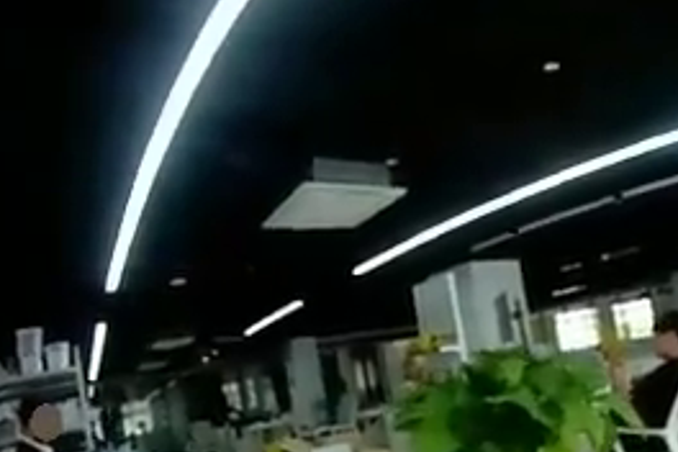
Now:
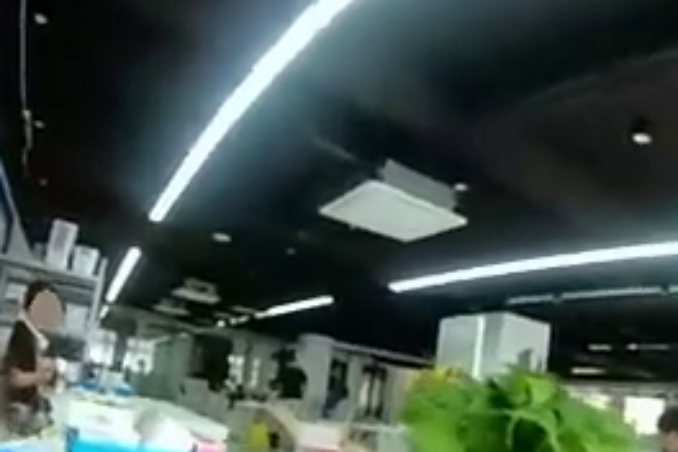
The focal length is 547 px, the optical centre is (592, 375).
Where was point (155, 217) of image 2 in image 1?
[110, 287]
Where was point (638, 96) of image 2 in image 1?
[537, 27]
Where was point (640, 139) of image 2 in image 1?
[551, 68]
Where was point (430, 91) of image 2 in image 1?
[333, 81]
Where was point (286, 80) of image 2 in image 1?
[193, 119]
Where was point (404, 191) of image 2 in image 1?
[338, 182]
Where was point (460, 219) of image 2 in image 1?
[400, 190]
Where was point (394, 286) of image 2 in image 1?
[357, 270]
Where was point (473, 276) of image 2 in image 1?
[429, 237]
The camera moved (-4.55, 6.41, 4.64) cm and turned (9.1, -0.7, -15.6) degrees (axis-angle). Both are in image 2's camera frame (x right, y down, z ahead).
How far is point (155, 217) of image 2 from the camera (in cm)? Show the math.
In image 1: (110, 287)
Lens distortion: too large to triangulate
Depth by eye ≈ 398.2 cm
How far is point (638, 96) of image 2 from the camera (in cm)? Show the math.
In image 1: (537, 27)
Lens distortion: too large to triangulate
Depth by eye ≈ 267.5 cm
